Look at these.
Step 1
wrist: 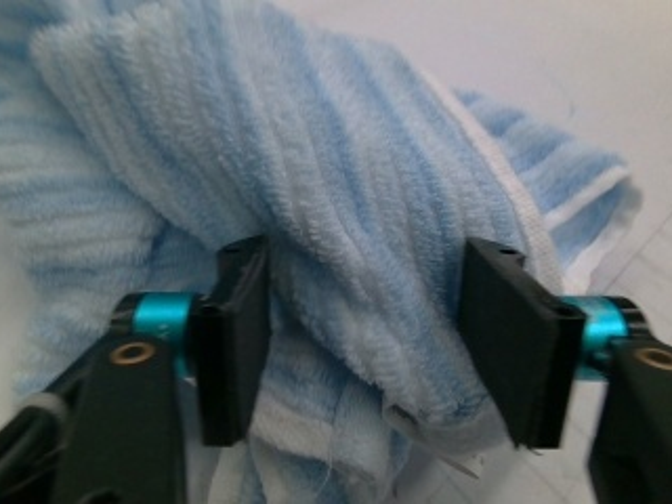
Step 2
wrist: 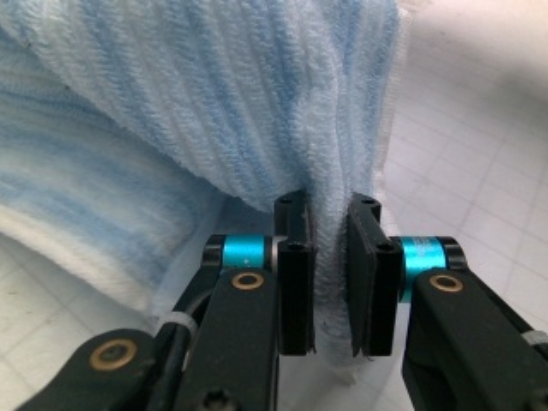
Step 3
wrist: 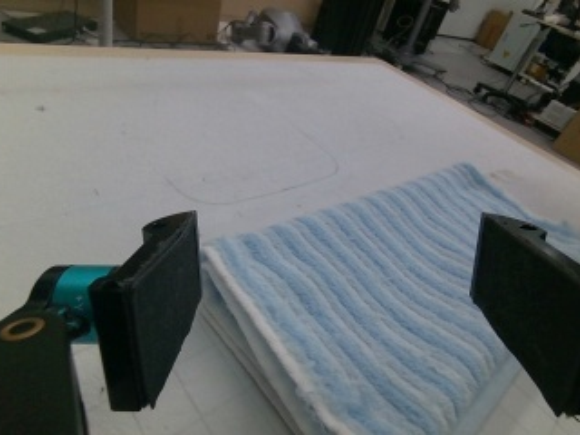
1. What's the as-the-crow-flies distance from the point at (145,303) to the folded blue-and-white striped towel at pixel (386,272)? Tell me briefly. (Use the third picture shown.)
Roughly 0.188 m in a straight line.
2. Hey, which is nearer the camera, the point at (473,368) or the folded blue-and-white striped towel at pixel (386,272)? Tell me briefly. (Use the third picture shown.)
Should be the point at (473,368).
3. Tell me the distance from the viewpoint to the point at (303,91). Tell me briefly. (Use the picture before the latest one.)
Maybe 0.099 m.
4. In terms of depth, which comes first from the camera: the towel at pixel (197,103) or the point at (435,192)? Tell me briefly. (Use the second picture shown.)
The towel at pixel (197,103), it seems.
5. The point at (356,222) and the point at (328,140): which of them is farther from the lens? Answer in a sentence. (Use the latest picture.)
The point at (328,140) is the farther one.
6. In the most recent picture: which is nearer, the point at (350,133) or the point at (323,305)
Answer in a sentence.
The point at (323,305) is nearer the lens.
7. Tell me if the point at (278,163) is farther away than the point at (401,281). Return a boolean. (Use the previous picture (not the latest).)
true
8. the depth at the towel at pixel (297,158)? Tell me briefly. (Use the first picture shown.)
About 0.093 m from the camera.
